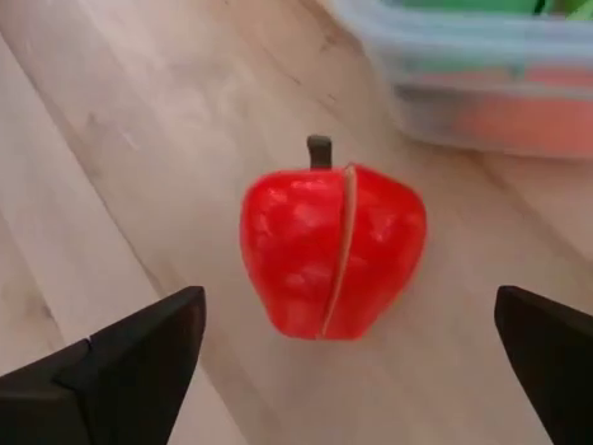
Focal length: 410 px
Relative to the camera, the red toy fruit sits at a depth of 11cm.
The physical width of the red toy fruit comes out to 5cm.
